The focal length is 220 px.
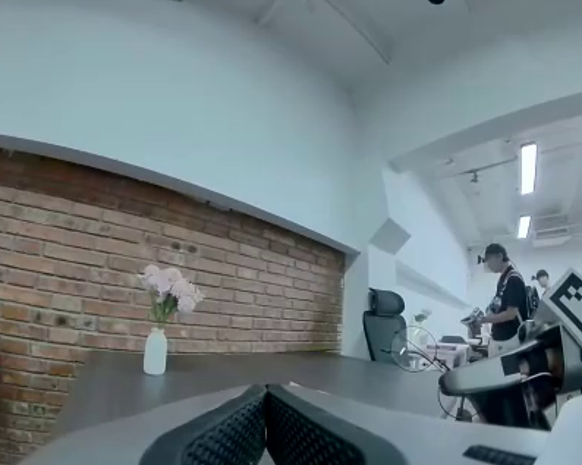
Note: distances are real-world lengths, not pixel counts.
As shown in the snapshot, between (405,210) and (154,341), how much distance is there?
70.47 inches

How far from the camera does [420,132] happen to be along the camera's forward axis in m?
1.56

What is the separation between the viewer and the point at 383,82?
6.335 ft

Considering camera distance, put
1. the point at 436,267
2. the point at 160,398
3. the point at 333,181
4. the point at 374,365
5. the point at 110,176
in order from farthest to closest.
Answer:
the point at 436,267 → the point at 333,181 → the point at 374,365 → the point at 110,176 → the point at 160,398

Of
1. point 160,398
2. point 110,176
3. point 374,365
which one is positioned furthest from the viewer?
point 374,365

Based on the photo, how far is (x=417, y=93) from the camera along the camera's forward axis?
1.65 m

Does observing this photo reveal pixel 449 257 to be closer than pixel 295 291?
No

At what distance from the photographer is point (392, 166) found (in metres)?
1.73

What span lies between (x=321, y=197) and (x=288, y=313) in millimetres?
712

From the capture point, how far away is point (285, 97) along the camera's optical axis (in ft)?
4.61

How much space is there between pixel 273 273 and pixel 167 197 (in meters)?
0.64

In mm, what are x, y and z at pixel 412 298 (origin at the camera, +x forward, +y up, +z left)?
(2315, -701, -1401)

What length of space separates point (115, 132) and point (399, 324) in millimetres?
1827

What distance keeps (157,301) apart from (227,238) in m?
0.57

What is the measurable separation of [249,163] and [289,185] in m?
0.25

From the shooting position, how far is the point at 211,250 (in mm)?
949

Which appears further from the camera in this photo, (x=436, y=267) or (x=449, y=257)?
(x=449, y=257)

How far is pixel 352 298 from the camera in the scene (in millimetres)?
1438

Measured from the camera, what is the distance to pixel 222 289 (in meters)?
0.93

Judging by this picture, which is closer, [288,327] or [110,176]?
[110,176]

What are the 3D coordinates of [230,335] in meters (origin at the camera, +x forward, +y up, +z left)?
(0.894, -0.459, 0.267)

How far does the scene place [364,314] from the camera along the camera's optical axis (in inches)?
45.27

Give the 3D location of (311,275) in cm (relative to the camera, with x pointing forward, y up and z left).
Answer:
(133.2, -25.6, -12.8)
